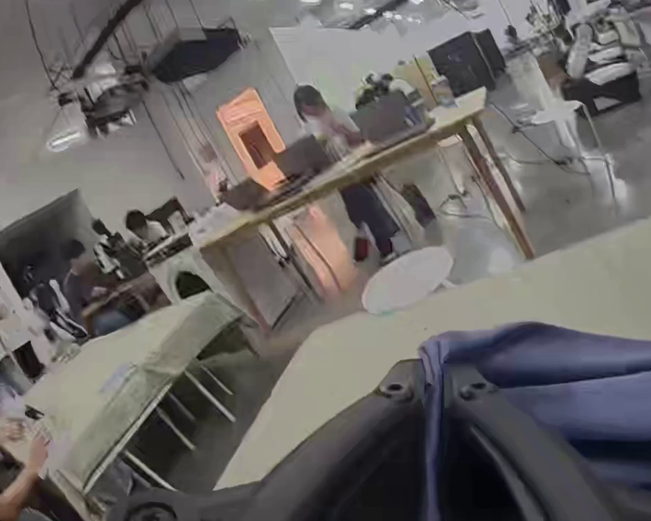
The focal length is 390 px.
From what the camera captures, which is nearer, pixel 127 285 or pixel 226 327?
pixel 226 327

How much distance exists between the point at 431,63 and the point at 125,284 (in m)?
6.440

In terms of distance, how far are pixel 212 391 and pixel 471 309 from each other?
1.857 metres

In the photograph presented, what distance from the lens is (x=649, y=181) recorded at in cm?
148.1

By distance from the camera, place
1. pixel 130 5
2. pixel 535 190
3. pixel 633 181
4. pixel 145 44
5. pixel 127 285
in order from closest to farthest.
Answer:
pixel 633 181 → pixel 535 190 → pixel 127 285 → pixel 130 5 → pixel 145 44

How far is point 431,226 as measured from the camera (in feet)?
8.723

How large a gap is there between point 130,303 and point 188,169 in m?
4.453

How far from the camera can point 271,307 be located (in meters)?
2.606

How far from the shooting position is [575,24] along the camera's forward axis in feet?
7.641

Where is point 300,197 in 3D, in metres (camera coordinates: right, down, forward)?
(-0.120, -0.287, 1.813)

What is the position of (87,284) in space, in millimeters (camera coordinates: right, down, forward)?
(-2137, 279, 3205)

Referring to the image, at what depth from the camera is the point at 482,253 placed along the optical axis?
195.6 centimetres

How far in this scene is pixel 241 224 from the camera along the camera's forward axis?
209.7 cm

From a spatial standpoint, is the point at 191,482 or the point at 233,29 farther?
the point at 233,29

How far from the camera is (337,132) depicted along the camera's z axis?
7.838ft

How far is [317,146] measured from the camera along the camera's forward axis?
2030mm

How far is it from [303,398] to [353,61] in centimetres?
744.8

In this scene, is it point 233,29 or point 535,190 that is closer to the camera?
point 535,190

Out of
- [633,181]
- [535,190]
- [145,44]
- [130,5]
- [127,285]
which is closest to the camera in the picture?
[633,181]

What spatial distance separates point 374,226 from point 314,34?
5982 mm

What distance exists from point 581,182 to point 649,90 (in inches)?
59.91

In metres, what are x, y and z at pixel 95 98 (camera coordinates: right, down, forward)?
(-4.159, -2.541, 5.884)

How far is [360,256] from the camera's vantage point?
2.427 meters
